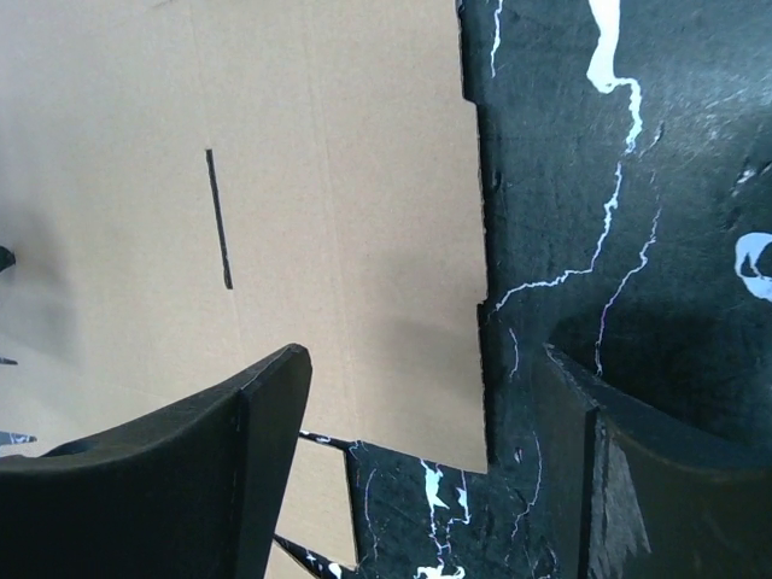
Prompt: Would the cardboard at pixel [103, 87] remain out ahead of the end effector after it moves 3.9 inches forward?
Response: yes

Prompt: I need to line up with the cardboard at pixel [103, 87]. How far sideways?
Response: 15.4 centimetres left

